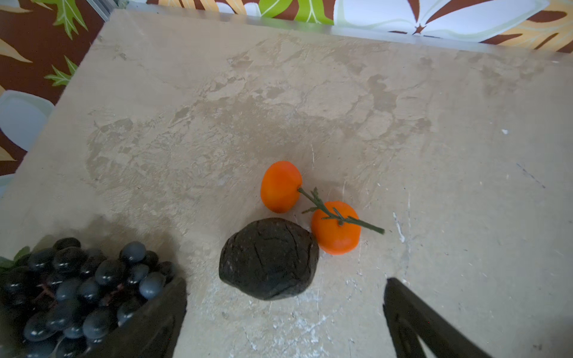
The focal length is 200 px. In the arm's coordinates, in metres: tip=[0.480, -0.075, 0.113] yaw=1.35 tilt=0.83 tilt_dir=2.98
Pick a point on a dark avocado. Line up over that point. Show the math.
Dark avocado: pixel (269, 257)
Spot straight below the gripper: (287, 282)
Gap right in the image ≈ -0.013 m
Gap up in the image ≈ 0.015 m
Image right, in the arm's axes = (cos(yaw), sin(yaw)) = (cos(1.35), sin(1.35)) = (0.219, 0.976)
Image up, in the arm's axes = (-sin(yaw), cos(yaw)) = (-0.976, 0.219)
Move = gap right × image right + gap up × image up = -0.013 × (0.219, 0.976) + 0.015 × (-0.976, 0.219) = (-0.017, -0.009) m
New position = tip + move = (0.480, -0.075) + (-0.017, -0.009) = (0.463, -0.084) m
Distance to move = √((-0.017)² + (-0.009)²) = 0.019 m
Lined up before the move (within 0.02 m)? 0.019 < 0.02, so yes
